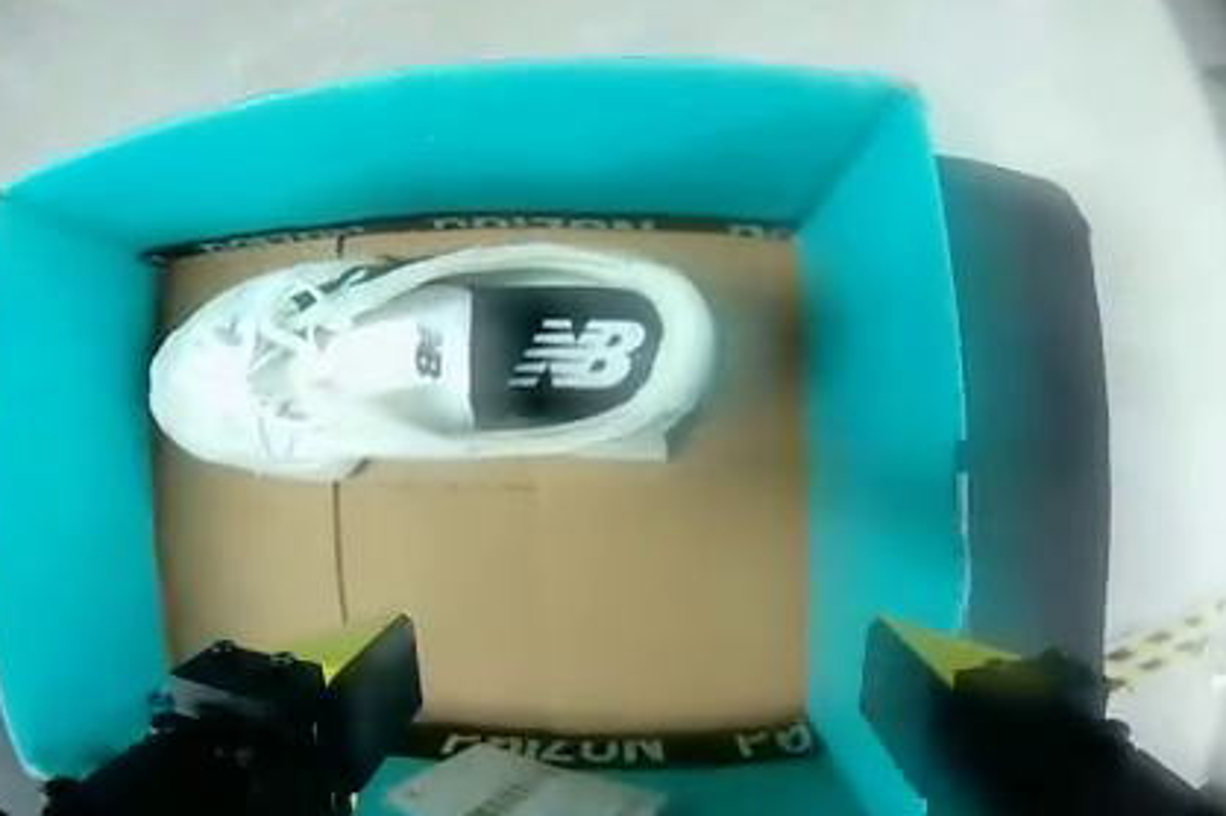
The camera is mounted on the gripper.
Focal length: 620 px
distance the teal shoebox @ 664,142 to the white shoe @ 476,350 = 0.108m.
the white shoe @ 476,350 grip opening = 0.076m.
